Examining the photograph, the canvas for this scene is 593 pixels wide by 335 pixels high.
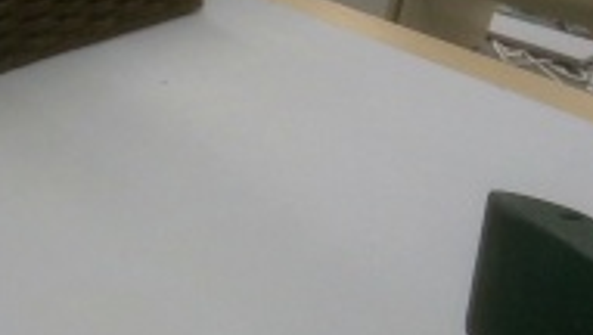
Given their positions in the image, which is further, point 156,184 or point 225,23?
point 225,23

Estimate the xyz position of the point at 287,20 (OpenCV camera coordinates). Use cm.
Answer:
(-0.9, -11.6, 54.2)

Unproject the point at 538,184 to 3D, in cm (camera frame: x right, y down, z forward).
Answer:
(12.2, 0.9, 38.2)

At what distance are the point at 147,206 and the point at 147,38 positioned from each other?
8.01 inches

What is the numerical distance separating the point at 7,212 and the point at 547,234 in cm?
25.6

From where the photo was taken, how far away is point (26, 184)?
1.021 ft

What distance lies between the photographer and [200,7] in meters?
0.533

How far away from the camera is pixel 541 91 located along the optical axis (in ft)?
1.762

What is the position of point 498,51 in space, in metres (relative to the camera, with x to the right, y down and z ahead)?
(0.656, -0.390, 2.455)

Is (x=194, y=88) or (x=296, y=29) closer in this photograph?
(x=194, y=88)

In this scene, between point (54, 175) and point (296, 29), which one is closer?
point (54, 175)

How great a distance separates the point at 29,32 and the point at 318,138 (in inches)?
7.71

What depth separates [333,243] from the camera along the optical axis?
312mm

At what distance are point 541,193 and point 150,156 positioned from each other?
0.200 metres

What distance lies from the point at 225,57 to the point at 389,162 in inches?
5.96

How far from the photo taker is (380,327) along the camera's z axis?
10.70 inches

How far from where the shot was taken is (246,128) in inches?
15.30

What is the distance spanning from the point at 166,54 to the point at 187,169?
14.3 cm

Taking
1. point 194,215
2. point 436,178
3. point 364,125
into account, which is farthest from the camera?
point 364,125

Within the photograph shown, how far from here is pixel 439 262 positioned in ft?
1.026

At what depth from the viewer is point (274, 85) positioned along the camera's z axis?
0.440m

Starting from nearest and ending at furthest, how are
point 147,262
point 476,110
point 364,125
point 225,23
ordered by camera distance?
point 147,262
point 364,125
point 476,110
point 225,23

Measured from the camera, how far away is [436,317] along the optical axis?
28.2 cm
